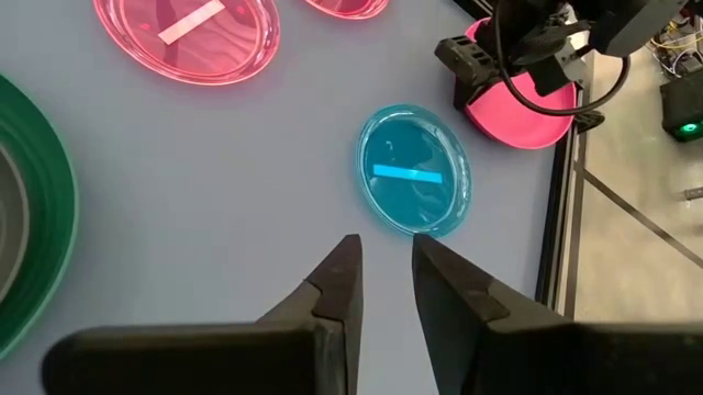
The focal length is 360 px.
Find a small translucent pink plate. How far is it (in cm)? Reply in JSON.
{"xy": [205, 42], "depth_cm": 34.5}
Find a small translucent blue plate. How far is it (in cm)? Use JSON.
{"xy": [413, 171], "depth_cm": 41.6}
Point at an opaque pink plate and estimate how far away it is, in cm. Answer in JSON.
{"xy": [525, 130], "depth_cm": 52.1}
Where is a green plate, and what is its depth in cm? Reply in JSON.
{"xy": [30, 142], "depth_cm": 24.7}
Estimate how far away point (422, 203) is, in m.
0.407
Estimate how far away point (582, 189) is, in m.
2.190
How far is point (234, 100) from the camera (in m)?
0.342
